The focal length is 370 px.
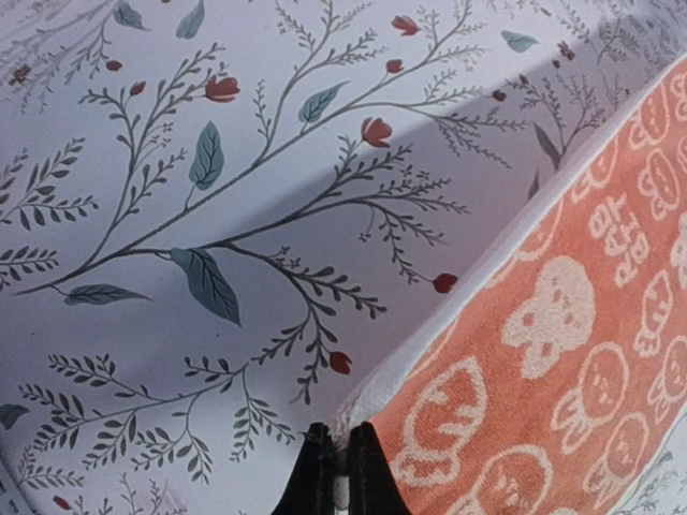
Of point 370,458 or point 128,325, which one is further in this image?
point 128,325

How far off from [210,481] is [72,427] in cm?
6.7

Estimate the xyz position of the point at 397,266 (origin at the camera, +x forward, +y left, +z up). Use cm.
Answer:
(15.3, -2.4, -0.6)

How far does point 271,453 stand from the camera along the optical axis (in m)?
0.133

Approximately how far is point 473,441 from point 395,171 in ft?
0.404

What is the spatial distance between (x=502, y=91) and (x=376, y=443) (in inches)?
7.39

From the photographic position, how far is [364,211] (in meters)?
0.154

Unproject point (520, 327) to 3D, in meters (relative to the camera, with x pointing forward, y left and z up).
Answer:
(0.143, -0.078, -0.033)

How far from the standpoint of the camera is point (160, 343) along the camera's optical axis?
0.132 m

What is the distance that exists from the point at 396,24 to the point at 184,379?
0.204m

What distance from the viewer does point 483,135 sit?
0.171 metres

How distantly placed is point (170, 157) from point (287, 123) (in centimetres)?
5.3

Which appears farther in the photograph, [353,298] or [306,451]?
[353,298]

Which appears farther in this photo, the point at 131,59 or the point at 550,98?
the point at 550,98

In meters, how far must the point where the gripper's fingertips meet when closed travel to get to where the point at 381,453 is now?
0.021

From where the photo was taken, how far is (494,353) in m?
0.139

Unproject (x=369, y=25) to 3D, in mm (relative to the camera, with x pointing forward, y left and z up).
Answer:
(170, -16, 122)

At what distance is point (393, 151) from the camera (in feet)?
0.527

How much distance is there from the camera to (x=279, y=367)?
0.456 feet

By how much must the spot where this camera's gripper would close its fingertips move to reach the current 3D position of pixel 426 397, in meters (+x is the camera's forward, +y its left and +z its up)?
(0.037, -0.033, -0.004)

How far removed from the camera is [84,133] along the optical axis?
137 mm

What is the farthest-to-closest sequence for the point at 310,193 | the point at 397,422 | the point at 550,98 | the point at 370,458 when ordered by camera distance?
the point at 550,98, the point at 310,193, the point at 397,422, the point at 370,458

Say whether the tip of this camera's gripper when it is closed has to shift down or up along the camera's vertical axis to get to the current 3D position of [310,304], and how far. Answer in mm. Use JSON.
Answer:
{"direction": "up", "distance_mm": 31}

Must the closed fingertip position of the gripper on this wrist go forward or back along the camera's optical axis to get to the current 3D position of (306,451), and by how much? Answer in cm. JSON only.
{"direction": "back", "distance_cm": 1.7}

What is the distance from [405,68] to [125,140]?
140 mm

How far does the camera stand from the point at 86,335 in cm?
12.6

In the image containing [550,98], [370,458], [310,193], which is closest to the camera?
[370,458]
